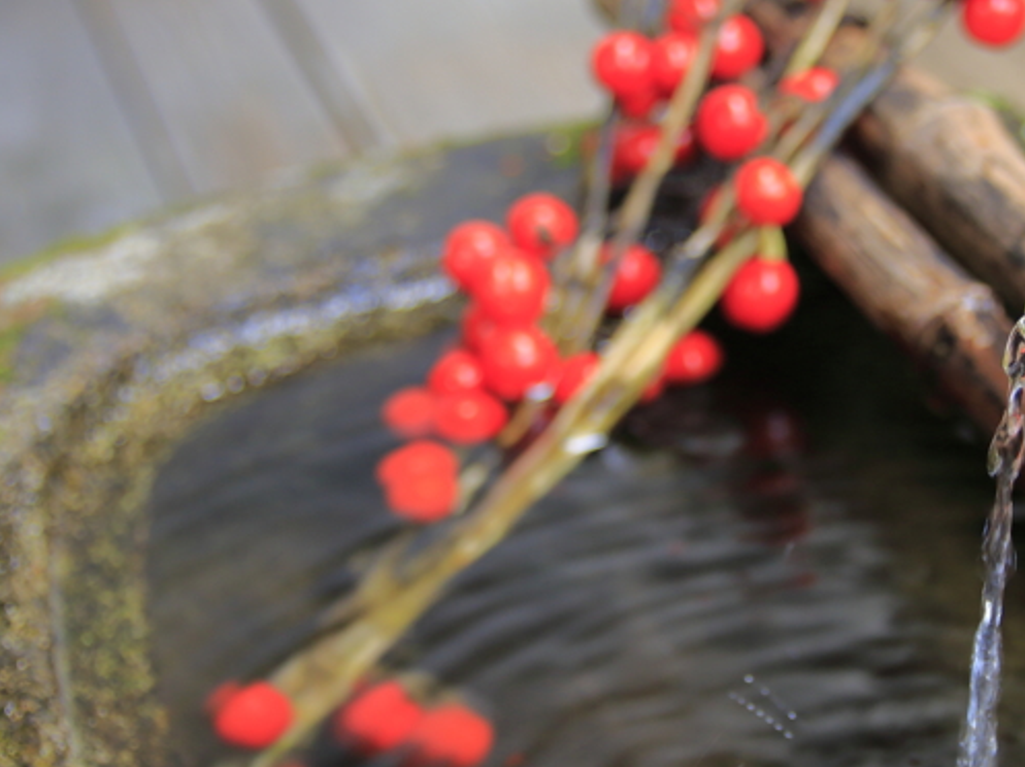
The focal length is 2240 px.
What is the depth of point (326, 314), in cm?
38.5
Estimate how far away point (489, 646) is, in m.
0.34
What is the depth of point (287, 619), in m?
0.34
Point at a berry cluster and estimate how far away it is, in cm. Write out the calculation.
Pixel: (355, 737)
Endpoints: (217, 737), (493, 732)
Apparent span = √((493 − 217)² + (737 − 732)²) = 276 px
True span ≈ 4.0 cm
Distance = focal length × true span ÷ apparent span = 2240 × 4.0 ÷ 276 = 32.5 cm
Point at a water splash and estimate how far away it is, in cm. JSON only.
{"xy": [988, 652], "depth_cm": 32.2}
